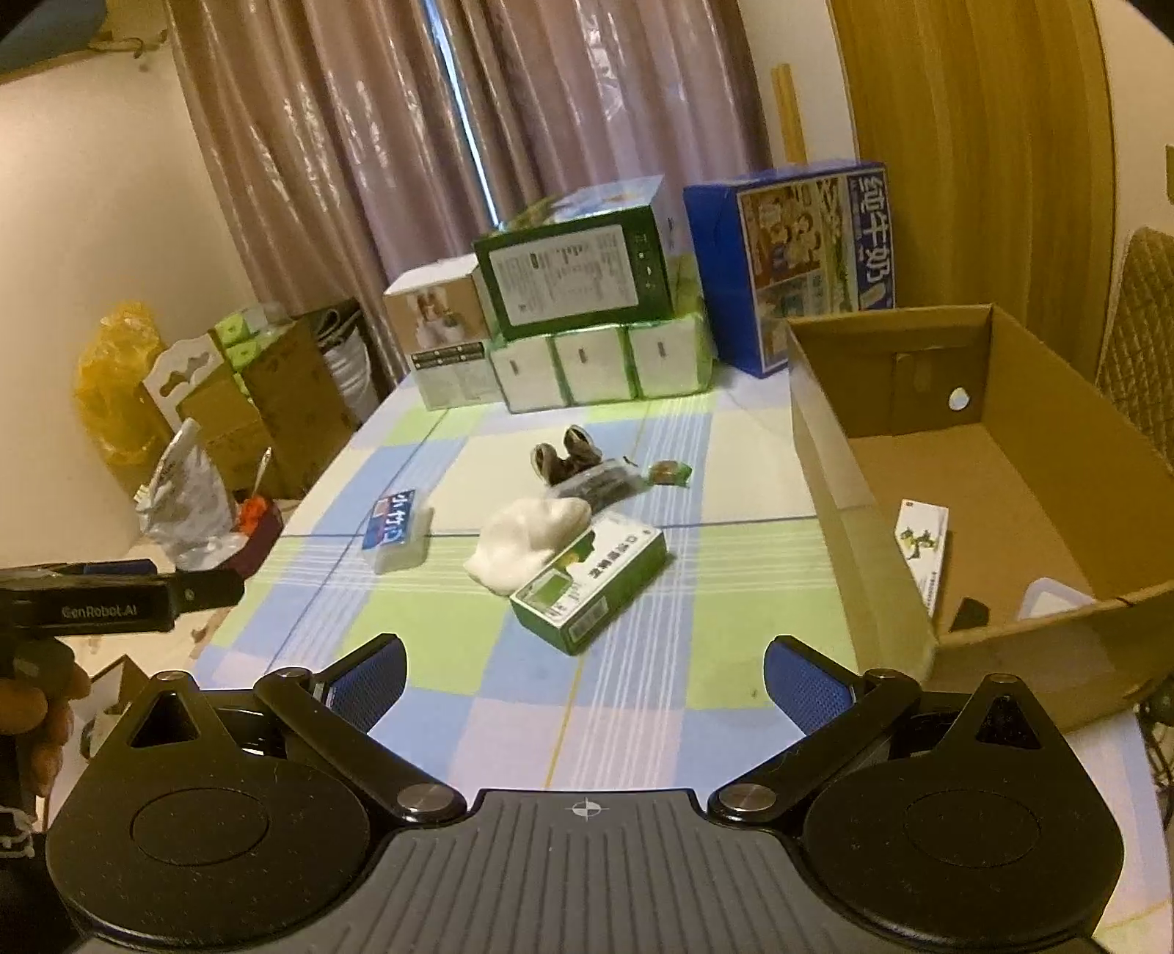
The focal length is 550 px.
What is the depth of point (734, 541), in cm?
42.8
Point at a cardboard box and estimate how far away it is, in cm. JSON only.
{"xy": [797, 240], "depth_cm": 53.5}
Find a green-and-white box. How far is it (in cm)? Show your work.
Location: (580, 591)
Opposite edges: (535, 633), (646, 524)
Apparent size = √((646 - 535)² + (633 - 524)²) = 156 px
Physical size ≈ 11.8 cm
Distance from the camera = focal length × physical size / apparent size = 550 × 11.8 / 156 = 41.6 cm
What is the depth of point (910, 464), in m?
0.436
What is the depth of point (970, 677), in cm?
18.1
